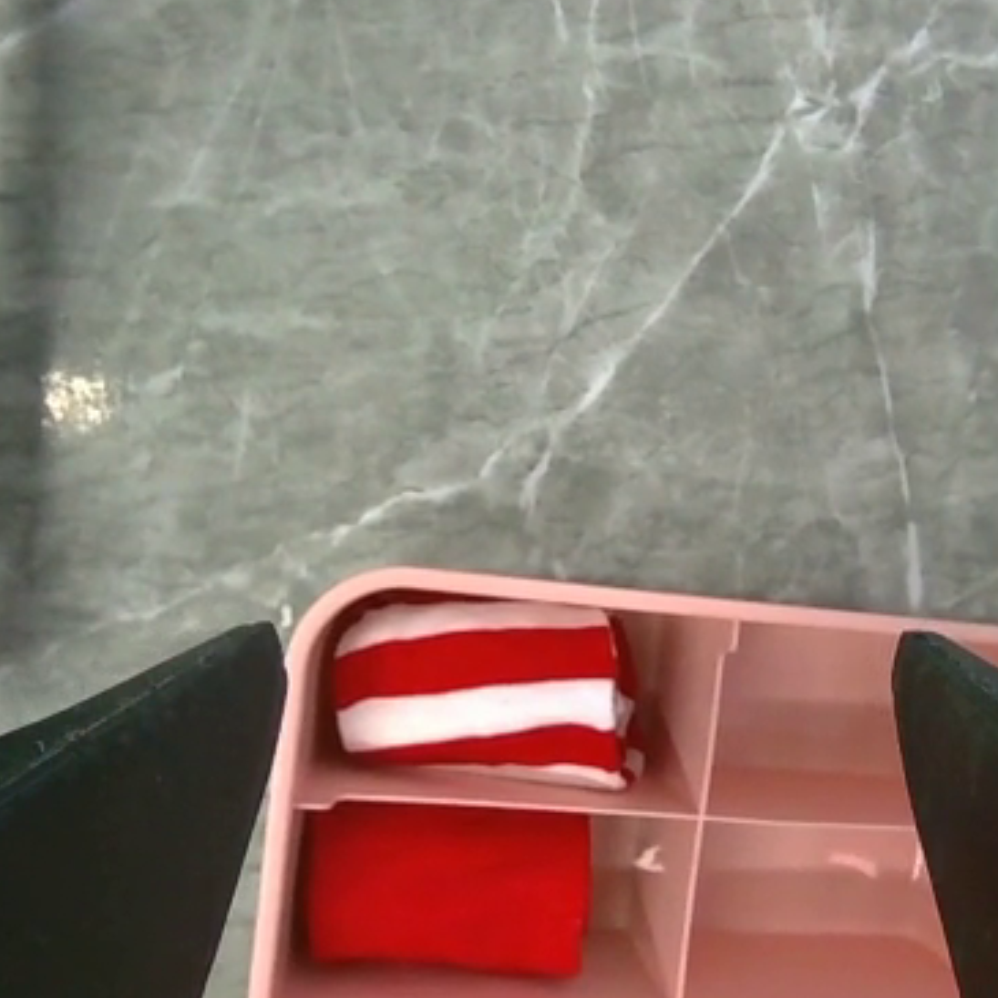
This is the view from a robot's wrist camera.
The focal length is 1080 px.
What is the Euclidean distance from the gripper fingertips to the pink compartmented tray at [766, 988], in centimeters?
23.1 cm.
